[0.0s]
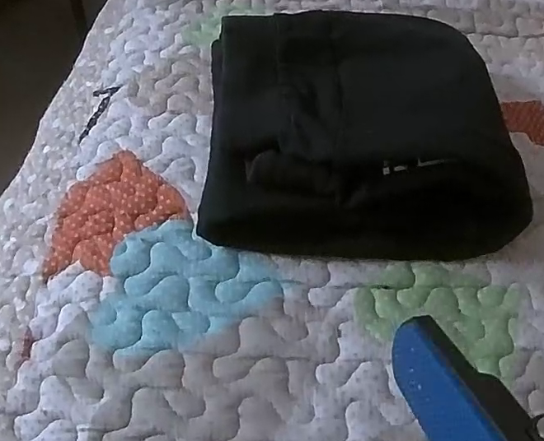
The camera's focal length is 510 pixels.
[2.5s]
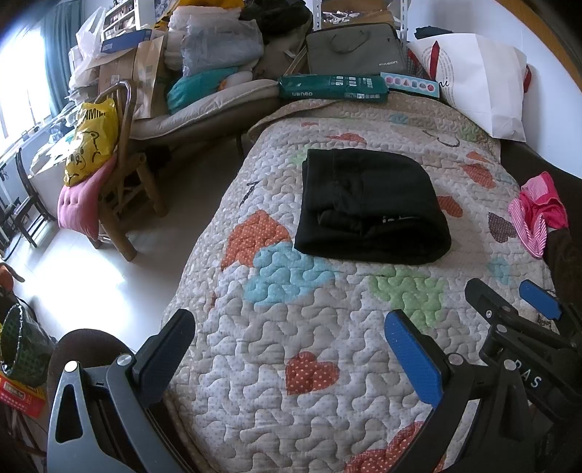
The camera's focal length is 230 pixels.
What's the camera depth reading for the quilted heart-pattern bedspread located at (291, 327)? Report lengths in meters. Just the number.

0.194

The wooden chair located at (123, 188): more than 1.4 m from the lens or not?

no

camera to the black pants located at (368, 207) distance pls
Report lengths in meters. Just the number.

0.226

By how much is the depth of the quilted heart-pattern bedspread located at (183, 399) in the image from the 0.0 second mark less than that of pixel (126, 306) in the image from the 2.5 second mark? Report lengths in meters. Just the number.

0.361

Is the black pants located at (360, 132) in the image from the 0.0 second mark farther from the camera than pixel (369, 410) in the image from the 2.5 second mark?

yes

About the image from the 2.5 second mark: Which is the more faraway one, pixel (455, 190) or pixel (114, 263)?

pixel (114, 263)

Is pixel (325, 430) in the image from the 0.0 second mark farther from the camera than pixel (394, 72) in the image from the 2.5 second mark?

no

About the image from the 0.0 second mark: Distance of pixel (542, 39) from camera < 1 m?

yes

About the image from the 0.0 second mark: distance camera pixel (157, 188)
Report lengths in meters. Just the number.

0.297

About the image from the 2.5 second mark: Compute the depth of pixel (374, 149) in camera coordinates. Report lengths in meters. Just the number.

0.406

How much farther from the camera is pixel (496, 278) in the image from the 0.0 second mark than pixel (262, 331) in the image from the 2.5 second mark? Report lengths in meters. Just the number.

0.072

